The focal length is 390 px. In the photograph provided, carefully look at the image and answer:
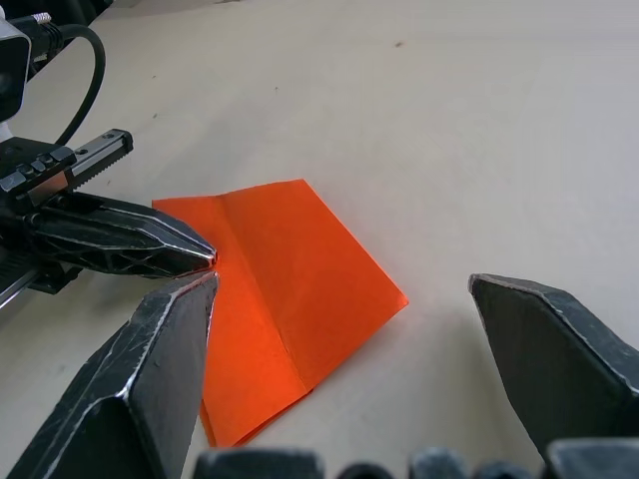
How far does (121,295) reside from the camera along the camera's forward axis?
0.175 metres

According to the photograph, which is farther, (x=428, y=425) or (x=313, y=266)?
(x=313, y=266)

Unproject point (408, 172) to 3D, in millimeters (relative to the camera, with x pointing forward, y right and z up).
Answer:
(157, 36, 26)

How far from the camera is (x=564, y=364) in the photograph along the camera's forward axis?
6.8cm

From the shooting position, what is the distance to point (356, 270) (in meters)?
0.134

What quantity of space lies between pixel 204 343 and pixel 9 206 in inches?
4.61

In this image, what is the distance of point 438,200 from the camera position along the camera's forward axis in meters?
0.144

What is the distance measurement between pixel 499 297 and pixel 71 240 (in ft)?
0.517

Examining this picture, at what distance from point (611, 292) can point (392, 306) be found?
0.194 ft

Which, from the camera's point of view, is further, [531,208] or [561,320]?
[531,208]

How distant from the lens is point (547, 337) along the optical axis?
0.072 metres

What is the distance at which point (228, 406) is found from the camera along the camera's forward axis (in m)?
0.120

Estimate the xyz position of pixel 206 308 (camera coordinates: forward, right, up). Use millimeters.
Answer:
(96, -28, -18)

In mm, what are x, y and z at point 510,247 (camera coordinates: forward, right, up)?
(123, 61, -3)

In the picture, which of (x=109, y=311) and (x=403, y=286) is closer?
(x=403, y=286)

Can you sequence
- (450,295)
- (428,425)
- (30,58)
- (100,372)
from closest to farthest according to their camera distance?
(100,372), (428,425), (450,295), (30,58)

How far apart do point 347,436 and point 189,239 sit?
0.333 feet

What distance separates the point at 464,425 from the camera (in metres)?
0.094

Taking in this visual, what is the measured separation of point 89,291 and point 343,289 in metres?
0.134

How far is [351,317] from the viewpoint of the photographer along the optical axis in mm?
124

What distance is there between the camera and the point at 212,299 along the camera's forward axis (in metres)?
0.101

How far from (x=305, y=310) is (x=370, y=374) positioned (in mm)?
32

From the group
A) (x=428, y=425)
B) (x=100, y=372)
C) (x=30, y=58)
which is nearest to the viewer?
(x=100, y=372)
